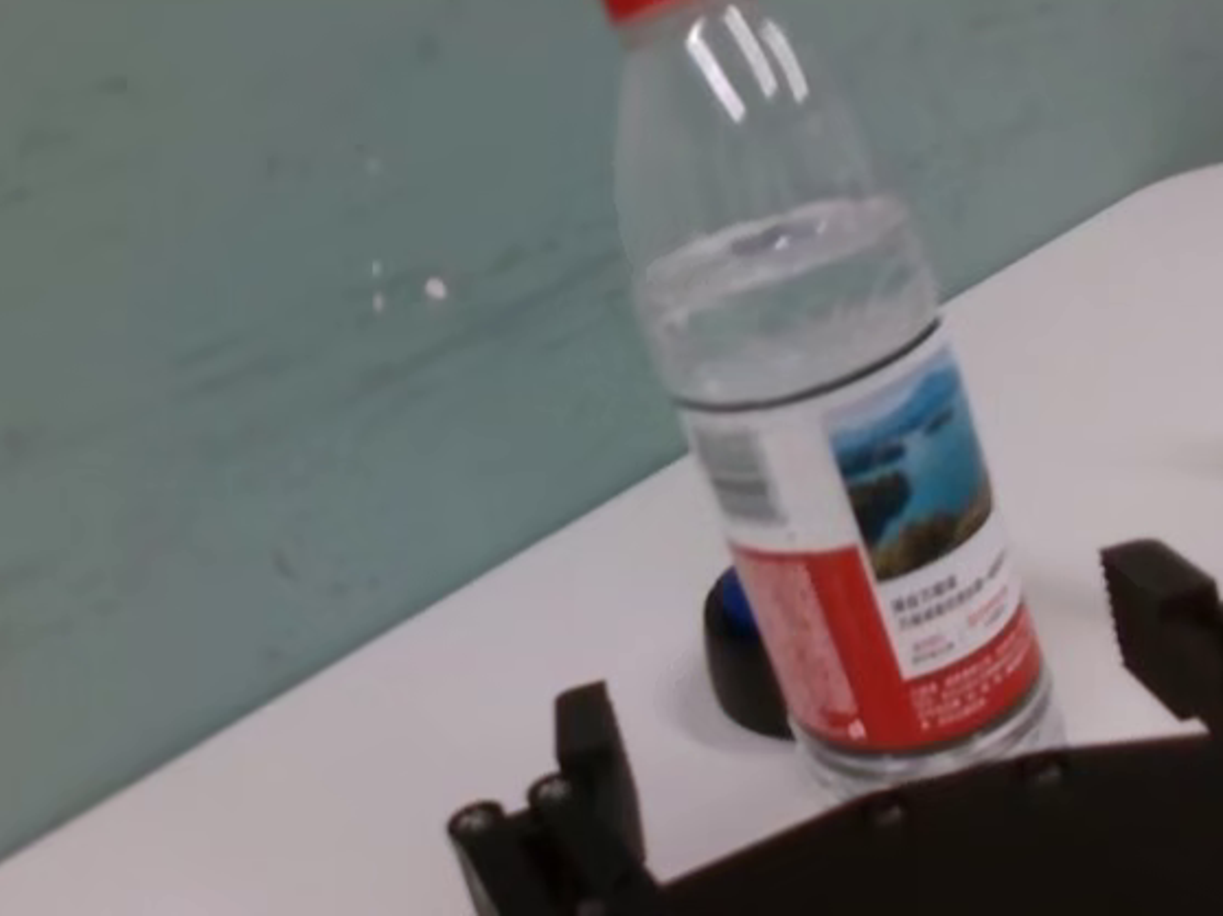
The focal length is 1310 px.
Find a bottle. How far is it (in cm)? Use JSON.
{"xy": [779, 268], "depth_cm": 27.1}
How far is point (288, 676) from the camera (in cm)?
54.5
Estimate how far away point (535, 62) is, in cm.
57.1
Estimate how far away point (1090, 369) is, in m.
0.560
